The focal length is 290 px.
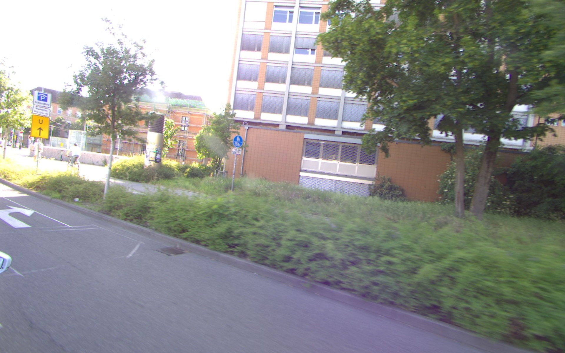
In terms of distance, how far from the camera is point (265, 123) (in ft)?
118

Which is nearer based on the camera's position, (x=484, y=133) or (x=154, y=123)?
(x=154, y=123)

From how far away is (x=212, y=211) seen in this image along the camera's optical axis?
19.0ft

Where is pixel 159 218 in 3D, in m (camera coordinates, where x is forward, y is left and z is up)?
(7.29, 3.11, -0.81)

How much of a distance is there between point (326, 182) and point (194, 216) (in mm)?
17592

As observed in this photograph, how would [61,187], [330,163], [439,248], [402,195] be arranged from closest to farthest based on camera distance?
[439,248] → [61,187] → [402,195] → [330,163]

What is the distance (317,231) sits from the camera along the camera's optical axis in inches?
196

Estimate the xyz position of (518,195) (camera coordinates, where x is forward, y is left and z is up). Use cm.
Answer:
(1812, -1462, -64)

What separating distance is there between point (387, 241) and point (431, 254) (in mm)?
635

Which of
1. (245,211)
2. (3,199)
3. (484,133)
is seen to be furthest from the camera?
(484,133)

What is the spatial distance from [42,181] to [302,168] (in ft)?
54.1

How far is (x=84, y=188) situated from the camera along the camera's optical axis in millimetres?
9157

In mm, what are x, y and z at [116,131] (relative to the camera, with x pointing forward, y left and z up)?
(8875, 5110, 1559)

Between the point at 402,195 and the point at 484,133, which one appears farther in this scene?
the point at 402,195

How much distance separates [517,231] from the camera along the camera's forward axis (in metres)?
9.97

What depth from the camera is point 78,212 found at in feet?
25.8

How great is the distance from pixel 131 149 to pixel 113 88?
48.6 m

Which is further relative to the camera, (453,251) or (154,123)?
(154,123)

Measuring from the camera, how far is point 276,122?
3564 centimetres

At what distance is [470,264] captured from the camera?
12.9 ft

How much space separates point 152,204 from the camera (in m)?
6.70

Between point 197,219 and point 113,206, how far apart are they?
305cm

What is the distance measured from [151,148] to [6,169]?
264 inches
